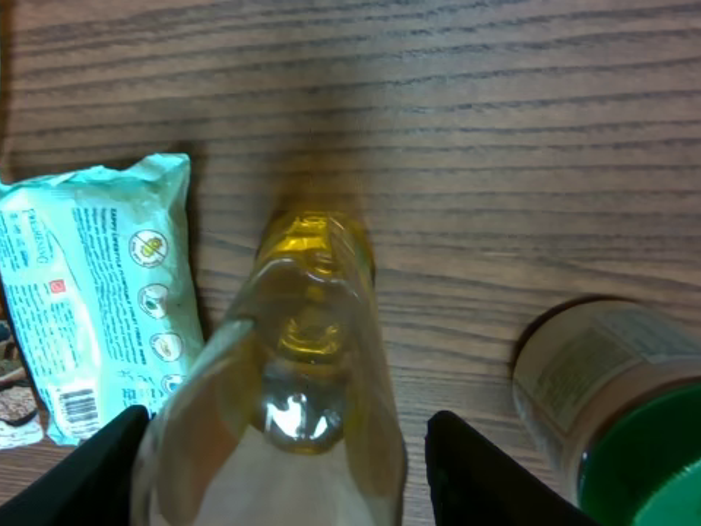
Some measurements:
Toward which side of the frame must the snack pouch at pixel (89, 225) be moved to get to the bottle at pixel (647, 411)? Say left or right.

right

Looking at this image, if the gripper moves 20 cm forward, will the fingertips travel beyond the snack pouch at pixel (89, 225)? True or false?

true

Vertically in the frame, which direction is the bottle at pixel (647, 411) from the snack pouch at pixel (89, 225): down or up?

down

